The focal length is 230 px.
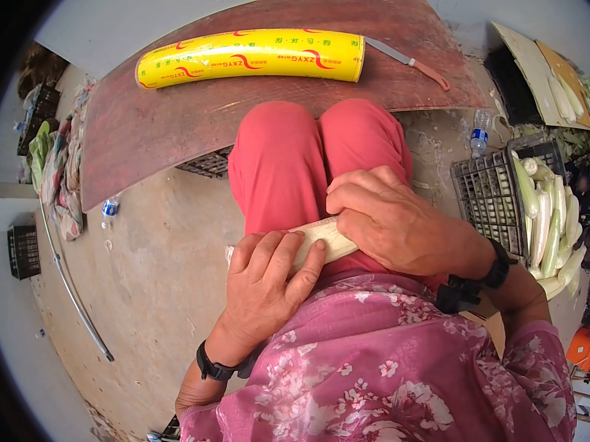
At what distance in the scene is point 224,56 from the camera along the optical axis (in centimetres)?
27.5

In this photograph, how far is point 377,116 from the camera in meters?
0.244

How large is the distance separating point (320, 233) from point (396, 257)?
9.1 cm

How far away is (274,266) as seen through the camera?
200 millimetres

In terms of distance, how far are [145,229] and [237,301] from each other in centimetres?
67.5

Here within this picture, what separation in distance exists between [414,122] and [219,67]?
0.597m

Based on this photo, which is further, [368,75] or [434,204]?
[434,204]

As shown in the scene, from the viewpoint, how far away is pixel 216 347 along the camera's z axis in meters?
0.233

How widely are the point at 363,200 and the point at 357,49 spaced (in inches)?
9.66

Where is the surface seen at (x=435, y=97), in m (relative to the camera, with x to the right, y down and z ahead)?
(0.255, -0.239, 0.321)

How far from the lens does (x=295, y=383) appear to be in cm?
16.7

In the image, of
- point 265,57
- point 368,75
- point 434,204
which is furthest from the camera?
point 434,204

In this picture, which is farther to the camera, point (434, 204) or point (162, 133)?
point (434, 204)

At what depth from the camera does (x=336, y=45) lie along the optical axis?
25.2cm

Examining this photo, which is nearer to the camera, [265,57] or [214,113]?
[265,57]

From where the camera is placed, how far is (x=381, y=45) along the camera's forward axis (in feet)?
1.069

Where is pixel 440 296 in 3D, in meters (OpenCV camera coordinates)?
(0.161, 0.085, 0.205)

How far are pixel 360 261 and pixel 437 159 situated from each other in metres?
0.537

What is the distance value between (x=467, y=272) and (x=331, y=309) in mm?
146

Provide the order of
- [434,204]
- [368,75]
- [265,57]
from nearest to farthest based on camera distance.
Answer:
[265,57], [368,75], [434,204]

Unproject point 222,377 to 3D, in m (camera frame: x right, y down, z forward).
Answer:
(-0.103, 0.203, 0.235)

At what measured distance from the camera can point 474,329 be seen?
158 mm

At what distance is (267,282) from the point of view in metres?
0.204
